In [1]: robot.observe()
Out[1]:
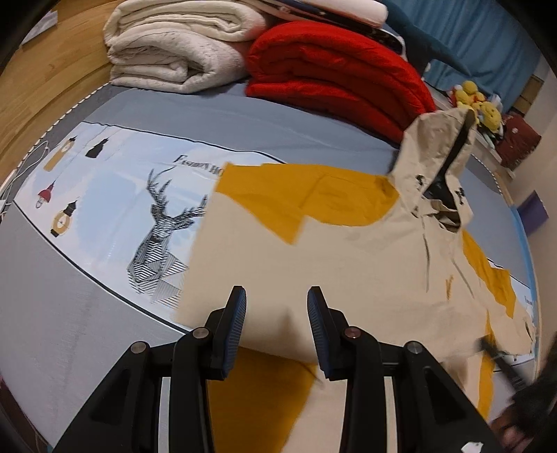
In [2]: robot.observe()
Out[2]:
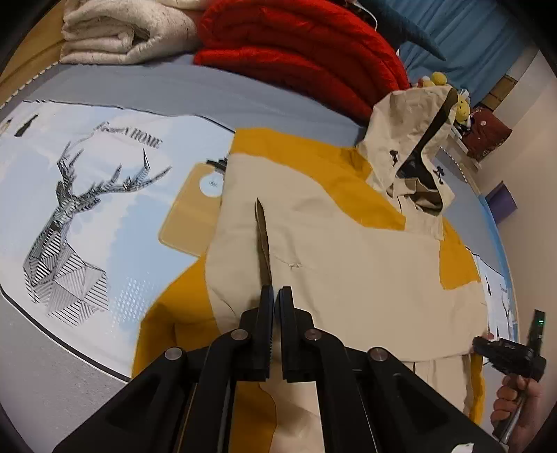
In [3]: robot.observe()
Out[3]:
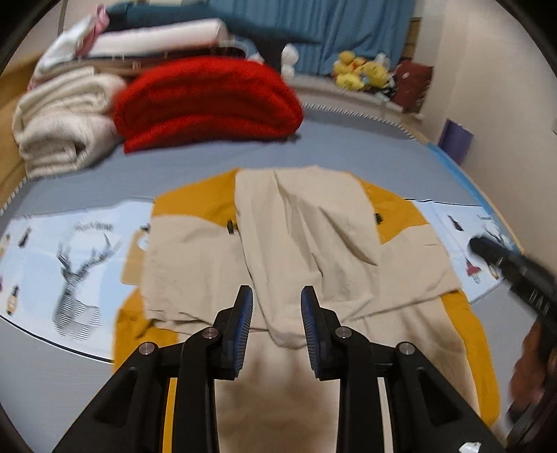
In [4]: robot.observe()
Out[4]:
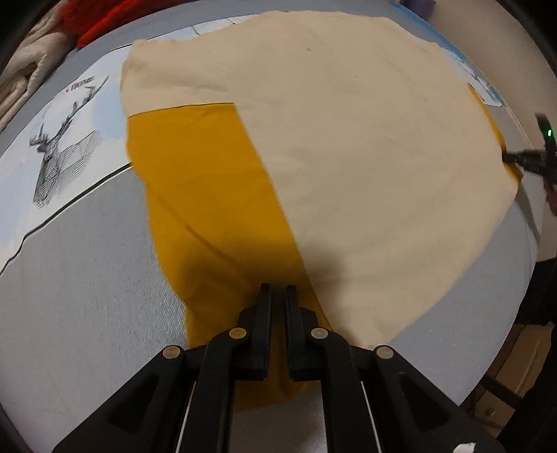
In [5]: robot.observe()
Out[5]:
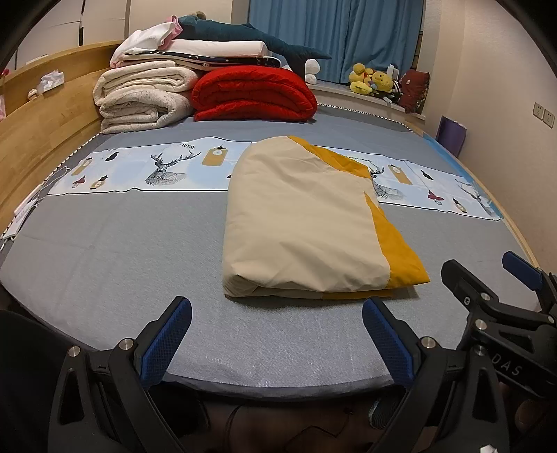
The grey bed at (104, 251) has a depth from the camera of 322 millimeters.
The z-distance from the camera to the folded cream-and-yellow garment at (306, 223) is 308 millimeters.
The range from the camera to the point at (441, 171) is 732 millimeters.
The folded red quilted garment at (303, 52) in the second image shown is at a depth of 339 millimeters.
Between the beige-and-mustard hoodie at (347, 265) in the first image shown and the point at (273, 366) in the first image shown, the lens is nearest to the point at (273, 366) in the first image shown.
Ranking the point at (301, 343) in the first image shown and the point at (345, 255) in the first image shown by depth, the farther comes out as the point at (345, 255) in the first image shown.
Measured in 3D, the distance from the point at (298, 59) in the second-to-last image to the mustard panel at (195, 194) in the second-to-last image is 150 millimeters.
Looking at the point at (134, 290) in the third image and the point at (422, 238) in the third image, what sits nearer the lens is the point at (134, 290) in the third image.
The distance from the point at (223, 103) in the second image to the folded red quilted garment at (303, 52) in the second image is 231 millimeters.
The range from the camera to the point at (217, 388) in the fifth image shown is 212 millimeters.
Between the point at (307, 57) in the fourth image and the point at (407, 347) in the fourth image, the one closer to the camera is the point at (407, 347) in the fourth image.
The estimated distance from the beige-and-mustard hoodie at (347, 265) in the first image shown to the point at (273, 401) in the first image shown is 196 millimeters.
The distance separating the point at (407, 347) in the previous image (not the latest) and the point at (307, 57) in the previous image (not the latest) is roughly 242 millimeters.
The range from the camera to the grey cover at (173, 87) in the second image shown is 293 millimeters.
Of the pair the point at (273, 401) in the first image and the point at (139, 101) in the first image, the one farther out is the point at (139, 101) in the first image.
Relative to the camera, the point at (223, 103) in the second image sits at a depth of 309 millimeters.
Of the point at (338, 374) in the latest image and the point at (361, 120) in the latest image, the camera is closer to the point at (338, 374) in the latest image.
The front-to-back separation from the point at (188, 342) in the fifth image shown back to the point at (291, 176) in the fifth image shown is 151 millimeters.
